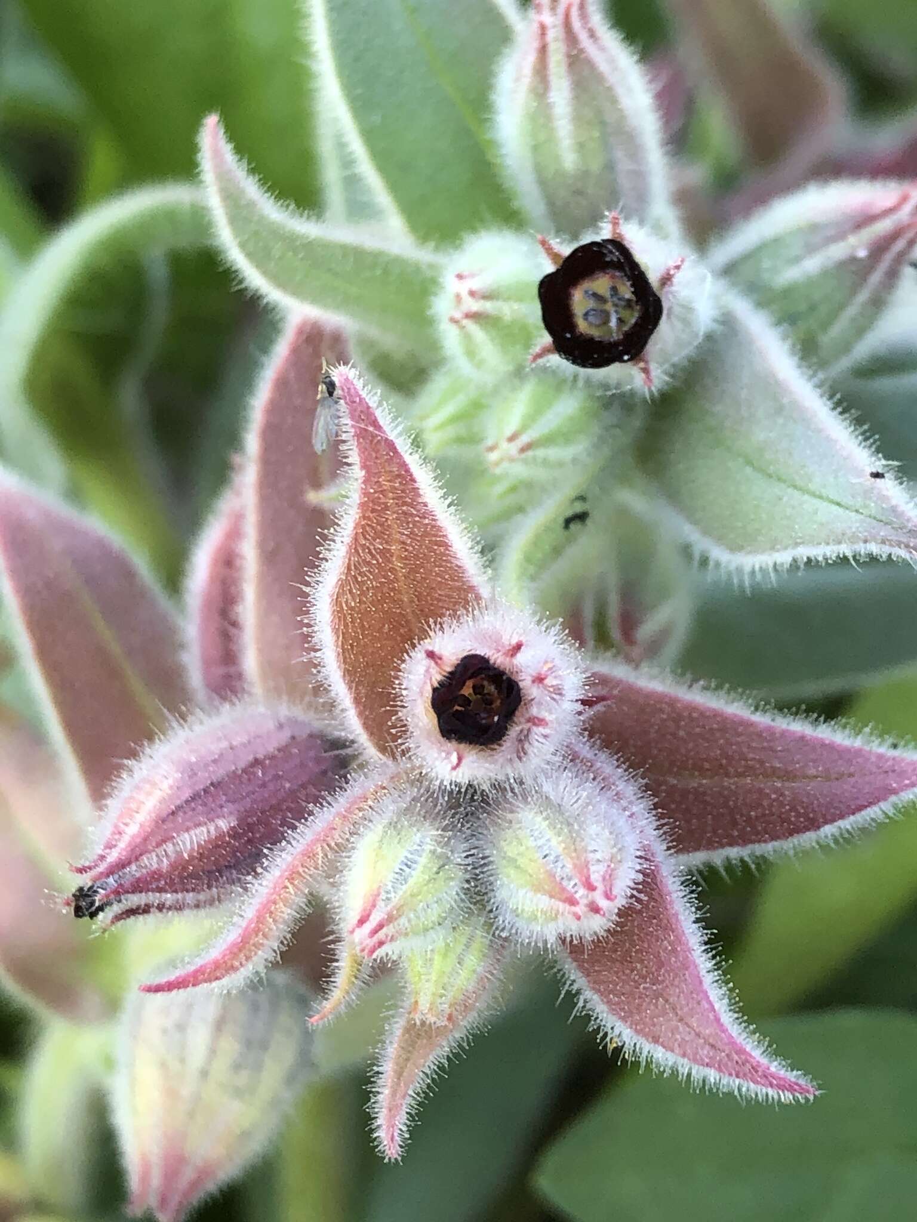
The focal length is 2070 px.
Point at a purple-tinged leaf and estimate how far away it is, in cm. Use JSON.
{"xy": [284, 508], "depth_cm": 6.4}
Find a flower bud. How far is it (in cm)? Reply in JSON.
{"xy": [203, 812], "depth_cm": 5.6}
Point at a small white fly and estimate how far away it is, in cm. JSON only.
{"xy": [325, 414], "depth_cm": 6.1}
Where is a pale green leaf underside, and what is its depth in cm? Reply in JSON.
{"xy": [317, 258], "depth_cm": 6.3}
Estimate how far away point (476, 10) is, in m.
0.07
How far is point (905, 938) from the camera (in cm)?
8.3
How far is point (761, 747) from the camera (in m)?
0.06
